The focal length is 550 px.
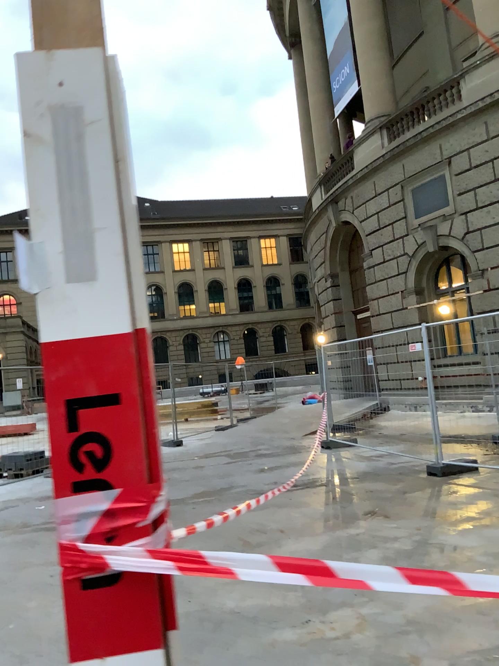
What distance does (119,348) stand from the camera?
0.90 m

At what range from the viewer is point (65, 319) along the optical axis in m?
0.90

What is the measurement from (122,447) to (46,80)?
24.6 inches

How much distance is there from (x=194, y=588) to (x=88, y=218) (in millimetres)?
3650

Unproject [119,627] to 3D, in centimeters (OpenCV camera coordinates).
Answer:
(-20, 47, 87)

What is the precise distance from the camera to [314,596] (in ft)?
11.8

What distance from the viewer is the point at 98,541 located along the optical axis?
2.89 ft

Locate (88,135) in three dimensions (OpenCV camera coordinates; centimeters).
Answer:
(-27, -32, 92)

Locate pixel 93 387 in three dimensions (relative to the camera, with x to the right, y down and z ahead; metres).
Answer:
(-0.25, 0.10, 0.90)

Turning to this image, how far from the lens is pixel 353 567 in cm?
405

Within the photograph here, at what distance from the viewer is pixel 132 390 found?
896 millimetres

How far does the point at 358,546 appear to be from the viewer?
4.47m

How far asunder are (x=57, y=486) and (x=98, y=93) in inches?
25.9

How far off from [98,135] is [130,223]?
6.1 inches

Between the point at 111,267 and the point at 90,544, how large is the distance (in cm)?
44

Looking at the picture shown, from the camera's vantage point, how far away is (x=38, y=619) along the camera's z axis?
346 centimetres

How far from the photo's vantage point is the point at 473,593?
11.3 ft
